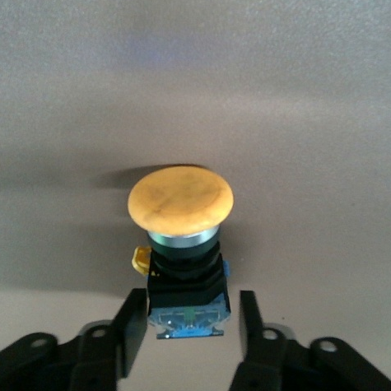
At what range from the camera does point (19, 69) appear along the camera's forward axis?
0.366ft

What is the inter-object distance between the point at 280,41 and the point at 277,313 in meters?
0.145

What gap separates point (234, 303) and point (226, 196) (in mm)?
89

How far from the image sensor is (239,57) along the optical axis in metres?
0.110

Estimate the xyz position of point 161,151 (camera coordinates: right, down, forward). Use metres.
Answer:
(-0.013, -0.017, 0.128)

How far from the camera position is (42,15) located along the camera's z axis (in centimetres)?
10.3

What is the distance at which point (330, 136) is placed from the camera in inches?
4.93

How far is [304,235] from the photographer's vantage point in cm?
15.2

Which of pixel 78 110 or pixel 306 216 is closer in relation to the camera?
pixel 78 110

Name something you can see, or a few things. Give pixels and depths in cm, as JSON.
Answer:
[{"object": "orange-capped plastic push-button", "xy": [181, 199], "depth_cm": 11.0}]

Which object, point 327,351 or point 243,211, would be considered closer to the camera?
point 327,351

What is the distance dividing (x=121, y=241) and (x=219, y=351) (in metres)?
0.105

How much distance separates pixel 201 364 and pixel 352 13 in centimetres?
20.8

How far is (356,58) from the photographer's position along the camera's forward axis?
0.110m

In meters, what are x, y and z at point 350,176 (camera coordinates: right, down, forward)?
(0.067, -0.008, 0.135)

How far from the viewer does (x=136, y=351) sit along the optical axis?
14.1 centimetres

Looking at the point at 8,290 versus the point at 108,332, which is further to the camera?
the point at 8,290

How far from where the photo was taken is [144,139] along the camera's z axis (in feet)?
0.412
